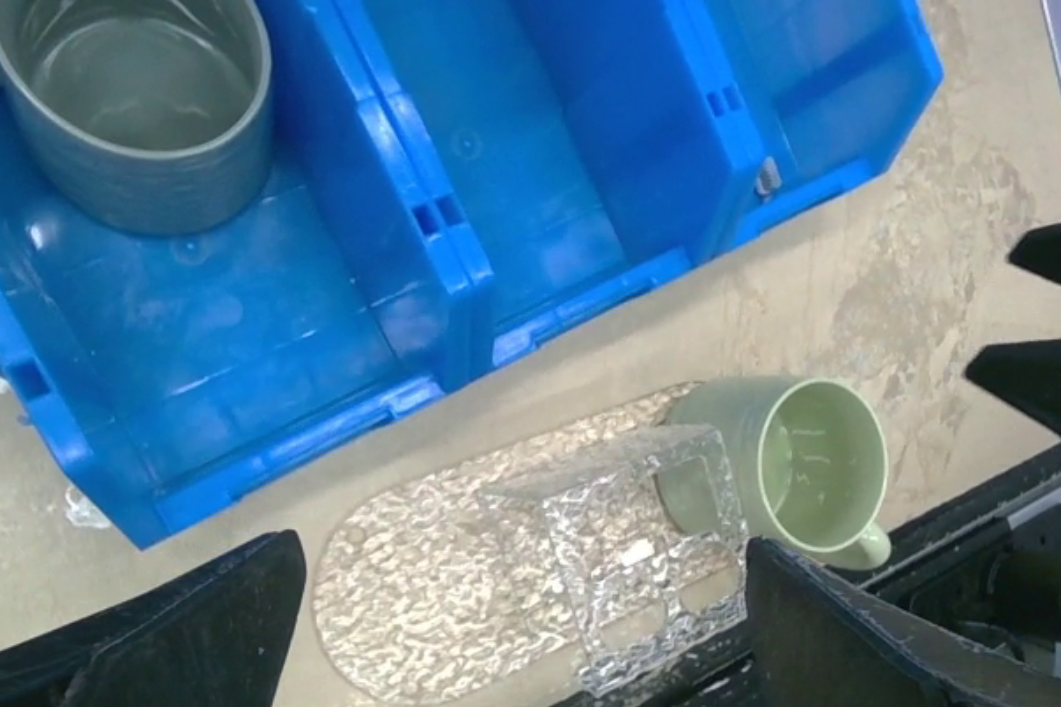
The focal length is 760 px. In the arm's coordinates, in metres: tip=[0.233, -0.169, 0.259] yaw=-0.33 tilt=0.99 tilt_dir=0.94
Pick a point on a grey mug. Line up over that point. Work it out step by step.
Grey mug: at (131, 78)
Going straight down, the gripper lands at: (337, 512)
Error right in the picture ≈ -0.098 m
Error up in the picture ≈ 0.195 m
Picture right, in the arm's axes = (cos(yaw), sin(yaw)) = (cos(-0.33), sin(-0.33)) = (0.946, -0.324)
Picture up, in the arm's axes = (-sin(yaw), cos(yaw)) = (0.324, 0.946)
Move = error right × picture right + error up × picture up = -0.098 × (0.946, -0.324) + 0.195 × (0.324, 0.946) = (-0.030, 0.216) m
Target = tip + move = (0.233, -0.169) + (-0.030, 0.216) = (0.203, 0.047) m
Length of the move = √((-0.030)² + 0.216²) = 0.218 m
Lined up before the move (within 0.02 m)? 0.218 ≥ 0.02, so no
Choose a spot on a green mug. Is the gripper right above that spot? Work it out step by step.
Green mug: at (799, 426)
Going straight down, the gripper lands at: (337, 512)
Error right in the picture ≈ 0.257 m
Error up in the picture ≈ 0.049 m
Picture right, in the arm's axes = (cos(yaw), sin(yaw)) = (cos(-0.33), sin(-0.33)) = (0.946, -0.324)
Picture up, in the arm's axes = (-sin(yaw), cos(yaw)) = (0.324, 0.946)
Move = error right × picture right + error up × picture up = 0.257 × (0.946, -0.324) + 0.049 × (0.324, 0.946) = (0.259, -0.037) m
Target = tip + move = (0.233, -0.169) + (0.259, -0.037) = (0.492, -0.206) m
Length of the move = √(0.259² + (-0.037)²) = 0.262 m
Lined up (within 0.02 m)? 0.262 ≥ 0.02, so no
